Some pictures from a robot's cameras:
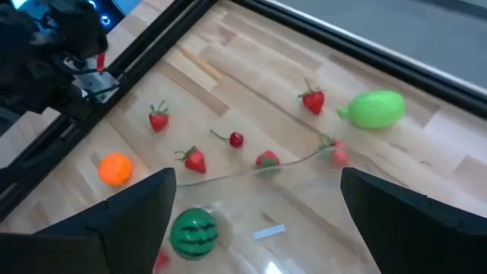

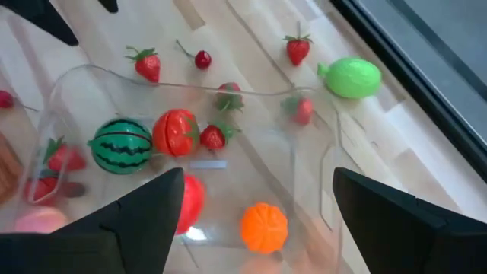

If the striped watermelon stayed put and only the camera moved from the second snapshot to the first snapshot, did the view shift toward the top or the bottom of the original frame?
the top
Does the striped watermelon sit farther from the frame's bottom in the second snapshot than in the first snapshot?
yes
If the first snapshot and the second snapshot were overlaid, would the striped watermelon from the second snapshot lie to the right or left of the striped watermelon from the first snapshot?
left
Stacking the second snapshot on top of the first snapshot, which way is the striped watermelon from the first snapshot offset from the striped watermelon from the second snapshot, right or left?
right
